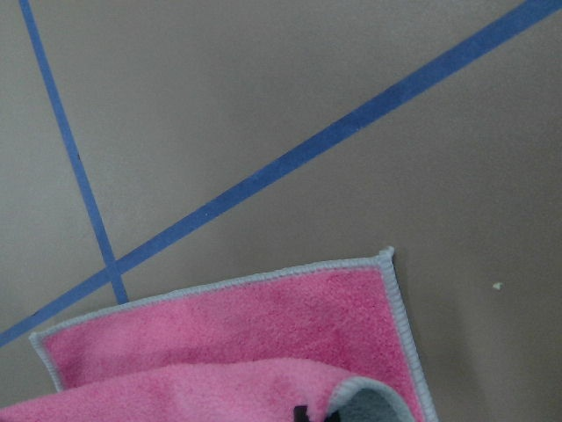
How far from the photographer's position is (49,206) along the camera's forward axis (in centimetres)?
30.3

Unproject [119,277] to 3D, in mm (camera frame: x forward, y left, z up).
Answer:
(267, 107, -45)

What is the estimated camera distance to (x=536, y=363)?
0.161 meters

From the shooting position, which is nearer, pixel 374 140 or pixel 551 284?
pixel 551 284

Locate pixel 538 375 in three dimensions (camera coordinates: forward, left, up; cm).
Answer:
(16.0, -10.2, -6.6)

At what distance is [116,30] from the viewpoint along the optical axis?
272 mm

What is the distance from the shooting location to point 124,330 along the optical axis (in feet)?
0.854

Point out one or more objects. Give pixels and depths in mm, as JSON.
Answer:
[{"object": "light grey hem", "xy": [257, 278], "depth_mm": 218}]

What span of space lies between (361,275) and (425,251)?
0.103 ft

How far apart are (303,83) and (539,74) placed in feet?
0.340

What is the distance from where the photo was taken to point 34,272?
31.0cm

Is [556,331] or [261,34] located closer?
[556,331]

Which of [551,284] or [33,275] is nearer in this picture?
[551,284]

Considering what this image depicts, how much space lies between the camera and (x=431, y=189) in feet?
0.588

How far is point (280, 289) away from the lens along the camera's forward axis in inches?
8.29

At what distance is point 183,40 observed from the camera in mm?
245

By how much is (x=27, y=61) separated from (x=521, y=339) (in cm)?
37.6

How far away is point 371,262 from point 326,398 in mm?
65
